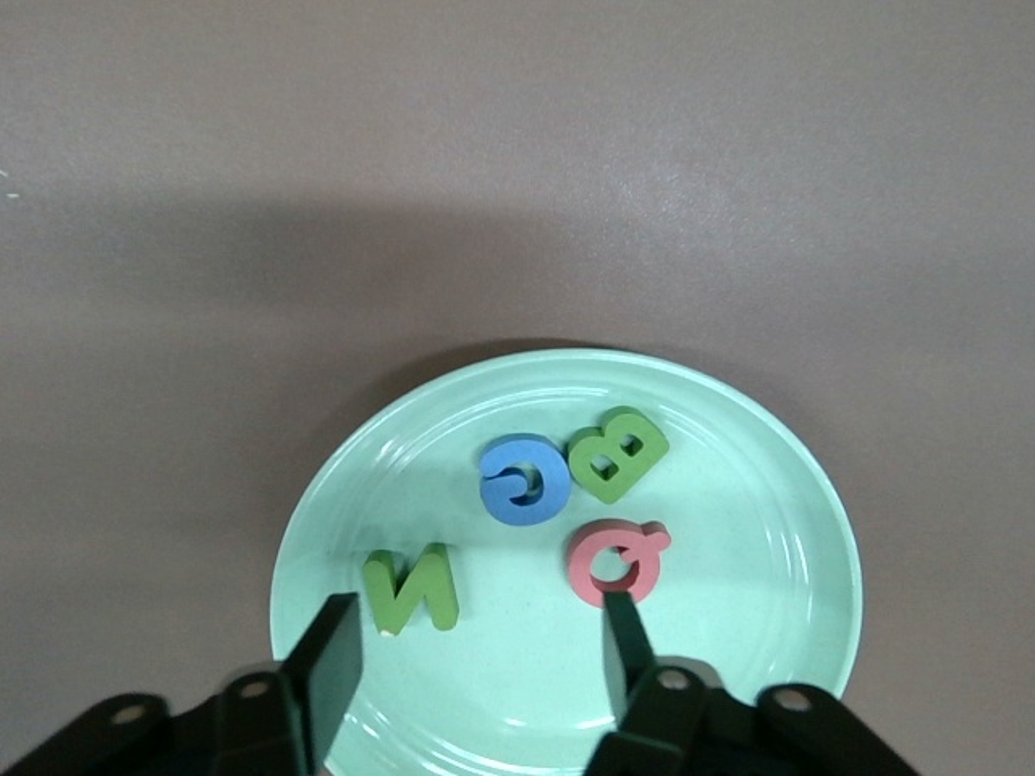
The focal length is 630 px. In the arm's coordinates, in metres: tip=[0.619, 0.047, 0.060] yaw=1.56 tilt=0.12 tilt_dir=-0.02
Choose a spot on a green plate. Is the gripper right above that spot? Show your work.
Green plate: at (502, 694)
Going straight down, the gripper lands at: (488, 523)
Gap right in the picture ≈ 0.003 m
Gap up in the picture ≈ -0.071 m
Picture right, in the arm's axes = (cos(yaw), sin(yaw)) = (cos(1.56), sin(1.56)) = (0.011, 1.000)
Picture up, in the arm's axes = (-sin(yaw), cos(yaw)) = (-1.000, 0.011)
Move = gap right × picture right + gap up × picture up = 0.003 × (0.011, 1.000) + (-0.071) × (-1.000, 0.011) = (0.071, 0.002) m
Target = tip + move = (0.619, 0.047) + (0.071, 0.002) = (0.690, 0.049) m
Distance to move = √(0.071² + 0.002²) = 0.071 m
Lined up (within 0.02 m)? 0.071 ≥ 0.02, so no
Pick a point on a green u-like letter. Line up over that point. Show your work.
Green u-like letter: at (429, 582)
Going straight down, the gripper lands at: (488, 523)
Gap right in the picture ≈ -0.022 m
Gap up in the picture ≈ -0.019 m
Picture right, in the arm's axes = (cos(yaw), sin(yaw)) = (cos(1.56), sin(1.56)) = (0.011, 1.000)
Picture up, in the arm's axes = (-sin(yaw), cos(yaw)) = (-1.000, 0.011)
Move = gap right × picture right + gap up × picture up = -0.022 × (0.011, 1.000) + (-0.019) × (-1.000, 0.011) = (0.019, -0.022) m
Target = tip + move = (0.619, 0.047) + (0.019, -0.022) = (0.638, 0.025) m
Distance to move = √(0.019² + (-0.022)²) = 0.029 m
Lined up to begin with (within 0.02 m)? 0.029 ≥ 0.02, so no
